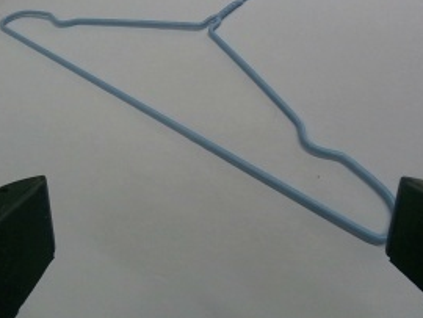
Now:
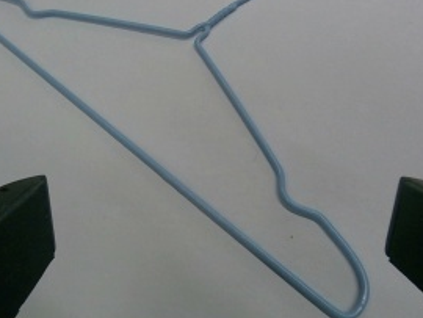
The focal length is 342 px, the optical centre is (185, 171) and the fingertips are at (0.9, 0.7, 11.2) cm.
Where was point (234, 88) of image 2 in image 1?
[248, 63]
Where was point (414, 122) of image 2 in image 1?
[420, 75]
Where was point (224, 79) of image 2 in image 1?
[239, 56]
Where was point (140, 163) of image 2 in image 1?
[168, 130]
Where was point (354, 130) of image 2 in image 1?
[365, 85]
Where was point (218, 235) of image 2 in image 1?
[248, 182]
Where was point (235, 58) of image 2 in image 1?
[247, 40]
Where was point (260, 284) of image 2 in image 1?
[294, 219]
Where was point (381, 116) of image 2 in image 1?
[388, 73]
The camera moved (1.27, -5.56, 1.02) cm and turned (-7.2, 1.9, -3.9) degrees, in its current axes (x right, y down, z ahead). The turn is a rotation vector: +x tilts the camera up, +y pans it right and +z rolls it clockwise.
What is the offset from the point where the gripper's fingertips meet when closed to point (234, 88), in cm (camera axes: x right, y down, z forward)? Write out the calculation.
In image 1: (248, 63)
Lens distortion: small
Corrected for the turn = (248, 63) rotated by (7.2, -1.9, 3.9) degrees = (248, 19)
Shift in y = 19 - 88 = -69 px
Pixels from centre = 19 - 171 = -152 px
Depth = (focal length * move down - pixels from centre * move ahead) / shift = (342 * (-5.56) - (-152) * 1.02) / (-69) = (-1901.52 - (-155.04)) / (-69) = -1746.48 / (-69) = 25.3 cm
Right of the camera = (x - centre x) * depth / focal length = (234 - 185) * 25.3 / 342 = 3.6 cm
Down from the camera = (y - centre y) * depth / focal length = (88 - 171) * 25.3 / 342 = -6.1 cm
From the fingertips = (right, down, depth) - fingertips = (3.6, -6.1, 25.3) - (0.9, 0.7, 11.2) = (2.7, -6.8, 14.1) cm
If I closed now, would that point be between the fingertips? no
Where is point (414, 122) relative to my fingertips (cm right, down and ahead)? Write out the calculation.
In image 1: (420, 75)
Lens distortion: small
Corrected for the turn = (420, 75) rotated by (7.2, -1.9, 3.9) degrees = (420, 46)
Shift in y = 46 - 122 = -76 px
Pixels from centre = 46 - 171 = -125 px
Depth = (focal length * move down - pixels from centre * move ahead) / shift = (342 * (-5.56) - (-125) * 1.02) / (-76) = (-1901.52 - (-127.5)) / (-76) = -1774.02 / (-76) = 23.3 cm
Right of the camera = (x - centre x) * depth / focal length = (414 - 185) * 23.3 / 342 = 15.6 cm
Down from the camera = (y - centre y) * depth / focal length = (122 - 171) * 23.3 / 342 = -3.3 cm
From the fingertips = (right, down, depth) - fingertips = (15.6, -3.3, 23.3) - (0.9, 0.7, 11.2) = (14.7, -4.0, 12.1) cm
If I closed now, would that point be between the fingertips? no
